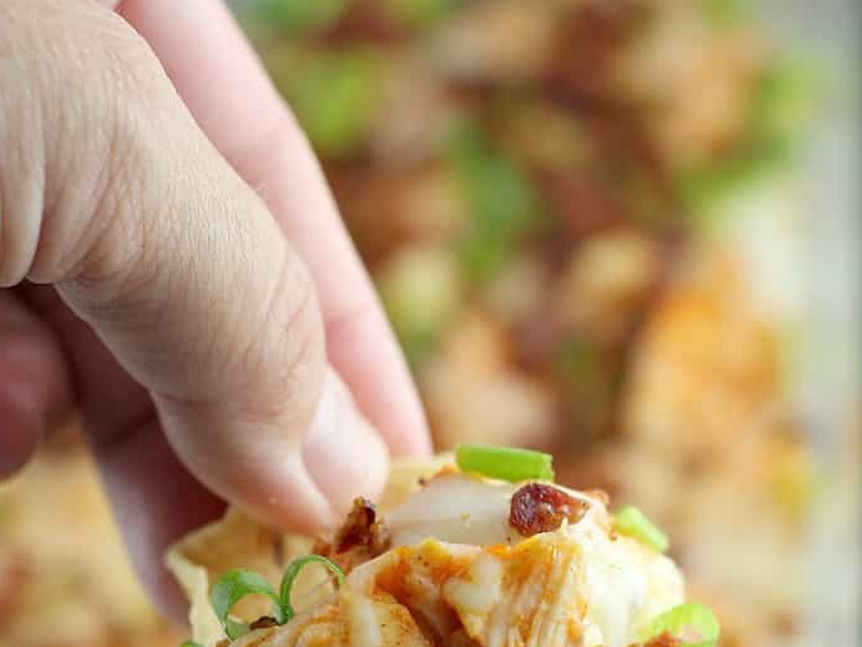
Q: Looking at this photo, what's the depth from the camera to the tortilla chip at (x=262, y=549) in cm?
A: 28.9
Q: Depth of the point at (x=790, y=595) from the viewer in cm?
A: 40.0
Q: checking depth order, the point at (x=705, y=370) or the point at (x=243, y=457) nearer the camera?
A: point at (x=243, y=457)
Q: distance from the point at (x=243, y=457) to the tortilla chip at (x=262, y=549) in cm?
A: 2.0
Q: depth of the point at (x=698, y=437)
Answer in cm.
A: 43.2
